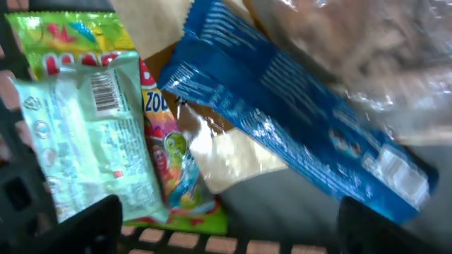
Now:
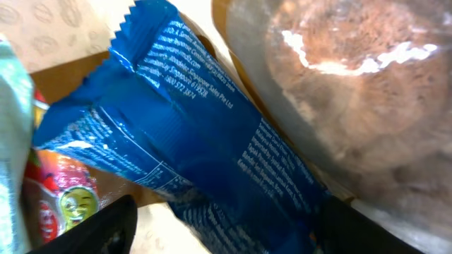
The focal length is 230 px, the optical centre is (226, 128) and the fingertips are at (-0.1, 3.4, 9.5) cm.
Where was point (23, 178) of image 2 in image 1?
[144, 135]
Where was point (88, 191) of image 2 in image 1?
[179, 135]
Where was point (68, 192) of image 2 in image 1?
[169, 136]
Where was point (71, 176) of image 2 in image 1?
[169, 126]
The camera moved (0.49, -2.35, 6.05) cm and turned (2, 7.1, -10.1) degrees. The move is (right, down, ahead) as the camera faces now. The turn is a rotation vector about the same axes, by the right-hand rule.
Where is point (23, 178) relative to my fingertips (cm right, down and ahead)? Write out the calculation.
Match in image 1: (144, 135)
Lens distortion: small
Without the rotation = (144, 135) rotated by (-2, -7.1, 10.1) degrees = (110, 126)
Shift in x = 110 - 23 = 87 px
Pixels from centre = 110 - 226 = -116 px
Depth = (focal length · move right - pixels from centre · move ahead) / shift = (230 · 0.49 - (-116) · 6.05) / 87 = (112.7 - (-701.8)) / 87 = 814.5 / 87 = 9.4 cm
Right of the camera = (x - centre x) · depth / focal length = (23 - 226) · 9.4 / 230 = -8.3 cm
Down from the camera = (y - centre y) · depth / focal length = (178 - 128) · 9.4 / 230 = 2.0 cm
Offset = (right, down, depth) - fingertips = (-8.3, 2.0, 9.4) - (-0.1, 3.4, 9.5) = (-8.2, -1.4, -0.1) cm
Is that point where the fingertips would close? no
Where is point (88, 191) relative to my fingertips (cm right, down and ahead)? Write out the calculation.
Match in image 1: (179, 135)
Lens distortion: small
Without the rotation = (179, 135) rotated by (-2, -7.1, 10.1) degrees = (147, 132)
Shift in x = 147 - 88 = 59 px
Pixels from centre = 147 - 226 = -79 px
Depth = (focal length · move right - pixels from centre · move ahead) / shift = (230 · 0.49 - (-79) · 6.05) / 59 = (112.7 - (-477.95)) / 59 = 590.65 / 59 = 10.0 cm
Right of the camera = (x - centre x) · depth / focal length = (88 - 226) · 10.0 / 230 = -6.0 cm
Down from the camera = (y - centre y) · depth / focal length = (191 - 128) · 10.0 / 230 = 2.7 cm
Offset = (right, down, depth) - fingertips = (-6.0, 2.7, 10.0) - (-0.1, 3.4, 9.5) = (-5.9, -0.7, 0.5) cm
Is that point where the fingertips would close? no
